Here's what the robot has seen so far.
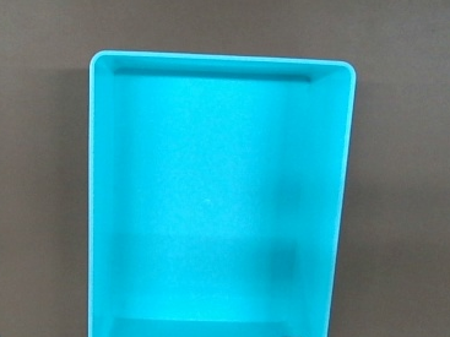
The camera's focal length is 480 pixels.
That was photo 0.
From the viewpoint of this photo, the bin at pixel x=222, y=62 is 417mm away.
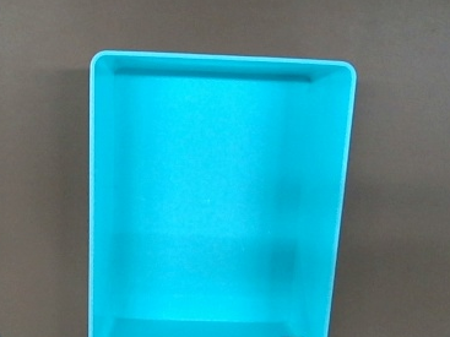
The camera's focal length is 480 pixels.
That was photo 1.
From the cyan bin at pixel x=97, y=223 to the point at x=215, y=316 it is 192mm.
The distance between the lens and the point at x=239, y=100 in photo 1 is 490mm.
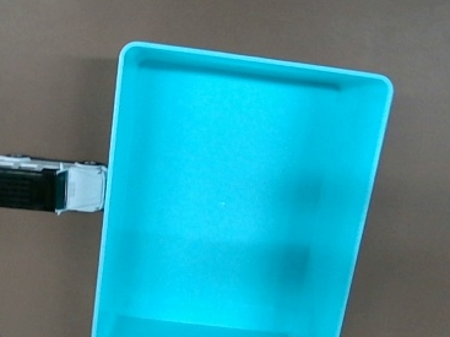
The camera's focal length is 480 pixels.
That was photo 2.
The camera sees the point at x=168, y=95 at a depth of 491mm.
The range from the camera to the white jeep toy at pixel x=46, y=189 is 449mm.
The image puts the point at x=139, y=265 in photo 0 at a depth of 506mm.
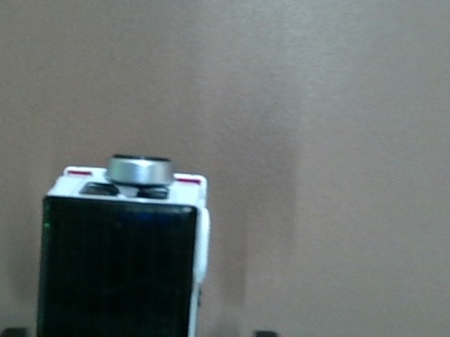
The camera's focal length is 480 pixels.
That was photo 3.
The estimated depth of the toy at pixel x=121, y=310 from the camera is 103mm.
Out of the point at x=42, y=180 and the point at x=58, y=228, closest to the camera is the point at x=58, y=228.
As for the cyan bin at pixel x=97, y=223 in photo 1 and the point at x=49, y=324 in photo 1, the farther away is the point at x=49, y=324 in photo 1.
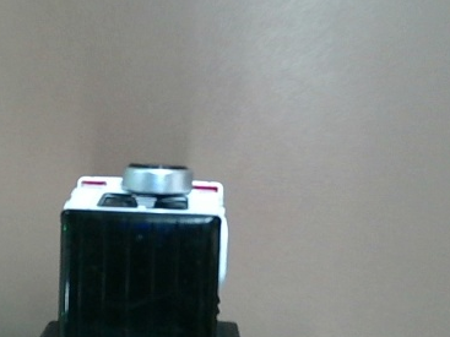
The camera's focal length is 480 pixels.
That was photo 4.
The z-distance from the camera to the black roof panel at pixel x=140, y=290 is 118mm.
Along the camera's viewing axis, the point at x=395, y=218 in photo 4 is 254mm out.
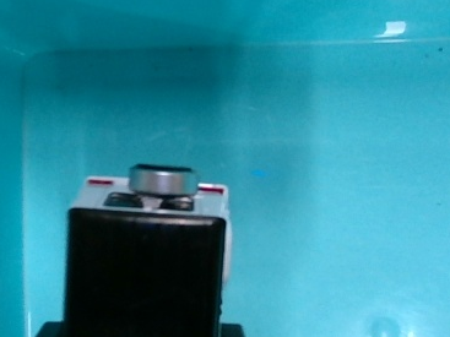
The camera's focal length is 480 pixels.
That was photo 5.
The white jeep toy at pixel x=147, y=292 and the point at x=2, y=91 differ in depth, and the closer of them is the white jeep toy at pixel x=147, y=292.
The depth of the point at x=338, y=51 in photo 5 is 184mm.
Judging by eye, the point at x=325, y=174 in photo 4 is 251mm from the camera.
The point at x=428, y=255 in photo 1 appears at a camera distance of 544mm.
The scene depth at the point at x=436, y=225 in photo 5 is 184mm.
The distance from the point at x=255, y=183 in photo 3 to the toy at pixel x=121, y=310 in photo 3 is 58mm.
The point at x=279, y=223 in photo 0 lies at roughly 516mm from the camera.
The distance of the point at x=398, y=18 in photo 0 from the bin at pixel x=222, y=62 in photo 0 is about 201mm.
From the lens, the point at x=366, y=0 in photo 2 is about 503mm away.
